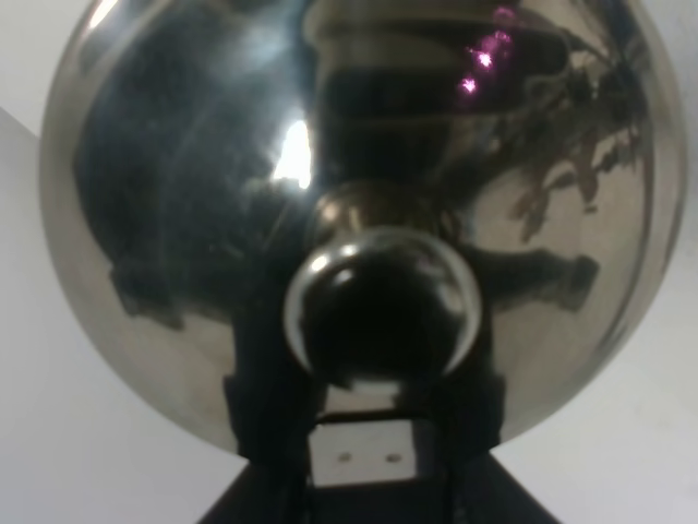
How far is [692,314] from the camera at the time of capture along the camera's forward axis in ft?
0.748

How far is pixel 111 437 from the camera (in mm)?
425

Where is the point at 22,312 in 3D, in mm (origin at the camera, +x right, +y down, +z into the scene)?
(-206, 34, 425)

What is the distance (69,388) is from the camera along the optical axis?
423 millimetres

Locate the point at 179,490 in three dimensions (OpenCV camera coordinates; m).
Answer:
(-0.108, 0.148, 0.430)

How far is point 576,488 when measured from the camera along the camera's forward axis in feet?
1.192

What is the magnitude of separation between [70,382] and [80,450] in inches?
1.67

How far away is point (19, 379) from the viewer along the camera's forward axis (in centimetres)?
41.5

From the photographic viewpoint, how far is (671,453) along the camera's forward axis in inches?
11.63

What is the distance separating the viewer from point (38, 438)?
412 millimetres

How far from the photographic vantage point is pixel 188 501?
1.411 ft

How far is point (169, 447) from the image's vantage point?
0.435 meters

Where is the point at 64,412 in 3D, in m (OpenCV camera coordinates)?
(-0.177, 0.095, 0.419)
